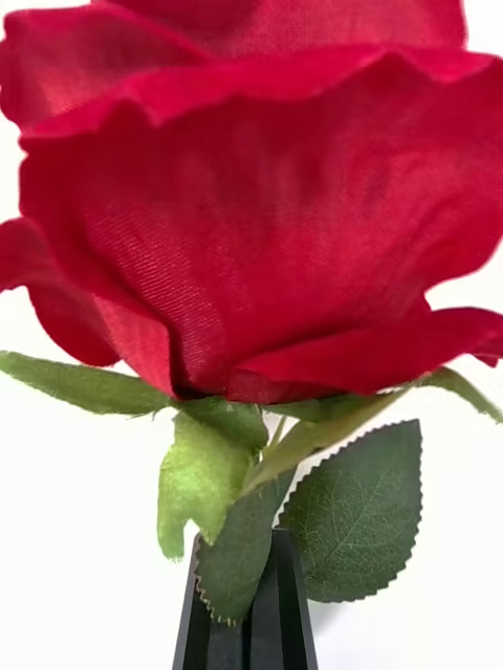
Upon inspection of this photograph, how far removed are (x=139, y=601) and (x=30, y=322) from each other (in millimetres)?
95

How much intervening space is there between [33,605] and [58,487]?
0.114 feet

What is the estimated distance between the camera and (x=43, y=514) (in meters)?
0.127

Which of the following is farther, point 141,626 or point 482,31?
point 482,31

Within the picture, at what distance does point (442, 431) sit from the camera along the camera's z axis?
0.463 ft

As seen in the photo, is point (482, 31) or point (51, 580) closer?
point (51, 580)

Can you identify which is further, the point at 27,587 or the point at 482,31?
the point at 482,31

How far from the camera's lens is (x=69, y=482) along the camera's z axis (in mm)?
129

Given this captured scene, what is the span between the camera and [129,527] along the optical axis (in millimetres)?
129

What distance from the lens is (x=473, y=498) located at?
0.139 m

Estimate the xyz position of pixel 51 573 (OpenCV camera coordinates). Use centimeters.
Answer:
(-6.1, 7.3, 12.5)

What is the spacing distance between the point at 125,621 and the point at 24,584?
3.3 cm

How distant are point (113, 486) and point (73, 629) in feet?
0.140

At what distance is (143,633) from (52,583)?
0.103 ft

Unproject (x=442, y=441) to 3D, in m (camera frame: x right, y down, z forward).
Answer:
(0.067, 0.037, 0.141)

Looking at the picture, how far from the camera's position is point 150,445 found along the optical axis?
133 millimetres

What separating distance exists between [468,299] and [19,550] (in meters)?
0.172

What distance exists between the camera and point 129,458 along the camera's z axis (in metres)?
0.132

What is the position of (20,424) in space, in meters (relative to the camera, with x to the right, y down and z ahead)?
(-0.073, 0.029, 0.130)

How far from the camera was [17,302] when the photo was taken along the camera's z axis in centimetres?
13.6

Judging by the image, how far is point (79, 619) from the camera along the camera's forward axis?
0.123 metres
